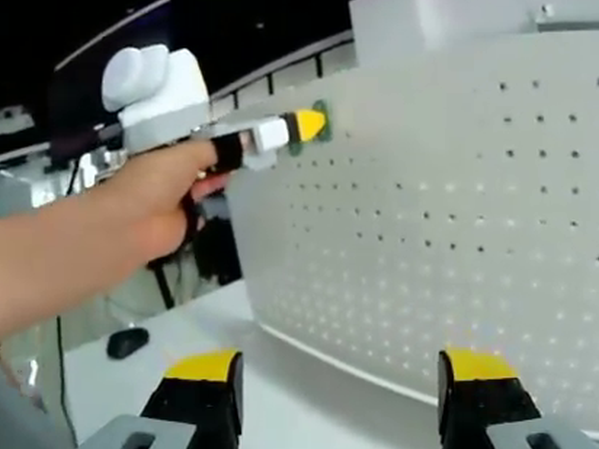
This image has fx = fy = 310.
[request] How far do you reckon the white table at pixel x=306, y=433 is from the white perforated mounting board at pixel x=525, y=243?
[reply] 11.8 in
[request] Is the point at x=416, y=122 or the white perforated mounting board at pixel x=525, y=243 the nearer one?
[reply] The white perforated mounting board at pixel x=525, y=243
[request] Distance from camera: which is greater, the point at x=359, y=28 or the white table at pixel x=306, y=433?
[reply] The point at x=359, y=28
[request] which one is more distant the point at x=563, y=205 or the point at x=476, y=16
[reply] The point at x=476, y=16
